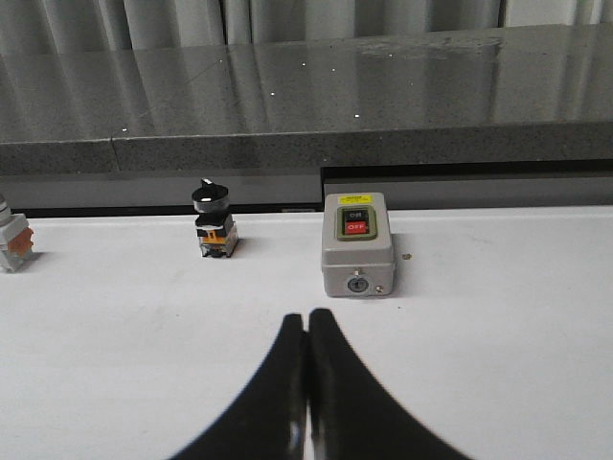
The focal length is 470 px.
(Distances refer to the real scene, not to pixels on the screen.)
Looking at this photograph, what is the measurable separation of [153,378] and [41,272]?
0.20 m

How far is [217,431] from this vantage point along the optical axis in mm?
67

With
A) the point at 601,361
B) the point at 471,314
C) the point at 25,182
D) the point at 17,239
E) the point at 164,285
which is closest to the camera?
the point at 601,361

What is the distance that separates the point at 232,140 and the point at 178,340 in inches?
8.49

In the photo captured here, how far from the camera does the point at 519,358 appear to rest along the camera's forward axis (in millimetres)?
322

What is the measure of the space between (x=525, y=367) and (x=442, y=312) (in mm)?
70

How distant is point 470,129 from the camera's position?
45.6 centimetres

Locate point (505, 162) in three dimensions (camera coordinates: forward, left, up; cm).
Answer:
(48.2, -20.5, 5.7)

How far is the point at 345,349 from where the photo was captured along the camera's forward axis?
0.303ft

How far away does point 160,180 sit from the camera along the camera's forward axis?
53.3cm

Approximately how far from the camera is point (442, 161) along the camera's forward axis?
1.554 ft

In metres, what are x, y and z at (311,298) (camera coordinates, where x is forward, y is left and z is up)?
(0.396, -0.007, -0.067)

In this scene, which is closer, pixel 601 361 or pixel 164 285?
pixel 601 361

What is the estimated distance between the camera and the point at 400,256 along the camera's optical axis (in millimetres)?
439

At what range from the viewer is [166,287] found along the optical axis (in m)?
0.42

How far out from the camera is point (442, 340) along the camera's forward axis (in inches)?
13.47

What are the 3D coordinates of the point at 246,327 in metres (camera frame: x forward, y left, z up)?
(0.372, 0.045, -0.085)

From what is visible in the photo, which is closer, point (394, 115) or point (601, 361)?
point (601, 361)

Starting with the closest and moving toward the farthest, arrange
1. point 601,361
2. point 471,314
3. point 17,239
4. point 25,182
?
point 601,361
point 471,314
point 17,239
point 25,182

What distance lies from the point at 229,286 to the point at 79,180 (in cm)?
24.8

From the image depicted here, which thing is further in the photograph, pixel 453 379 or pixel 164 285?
pixel 164 285

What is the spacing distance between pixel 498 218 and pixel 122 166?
1.317 ft

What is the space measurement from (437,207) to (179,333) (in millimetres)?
301
